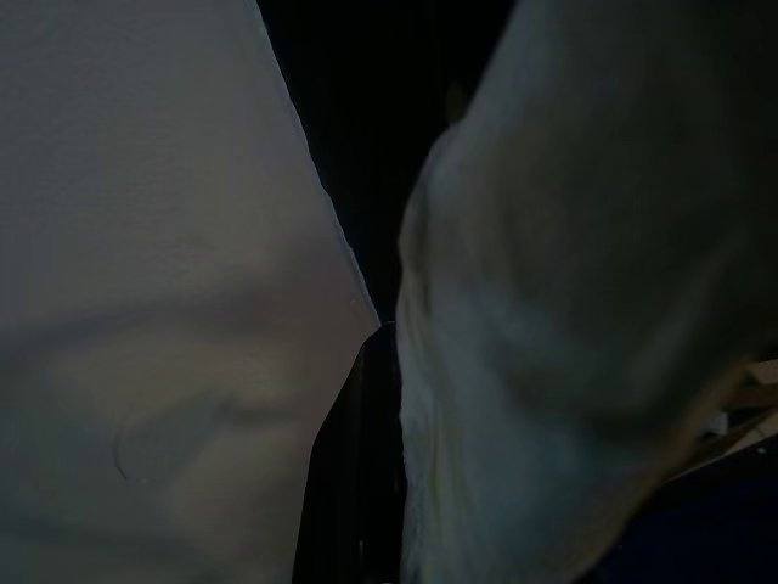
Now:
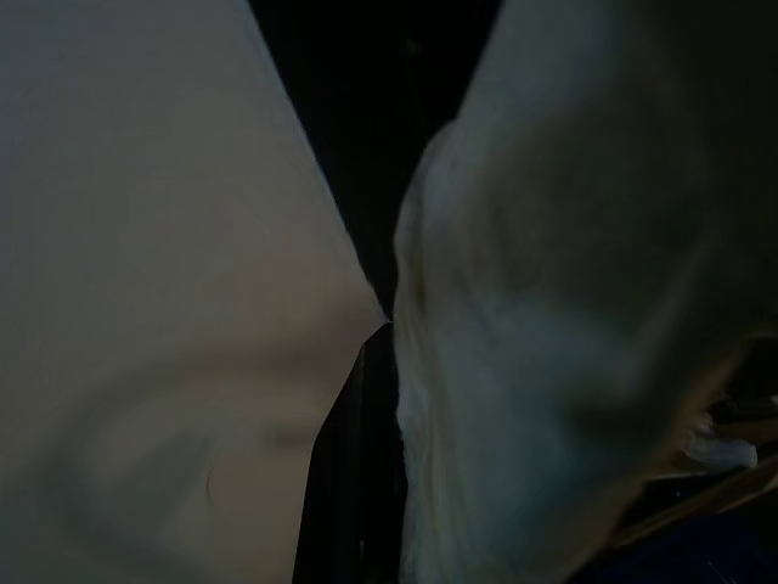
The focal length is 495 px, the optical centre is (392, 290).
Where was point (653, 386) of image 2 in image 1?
on the gripper
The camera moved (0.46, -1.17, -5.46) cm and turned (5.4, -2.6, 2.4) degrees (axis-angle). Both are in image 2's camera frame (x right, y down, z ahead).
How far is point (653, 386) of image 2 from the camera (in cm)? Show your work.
In image 1: it moves with the camera, so can't triangulate
Estimated depth: about 7.5 cm
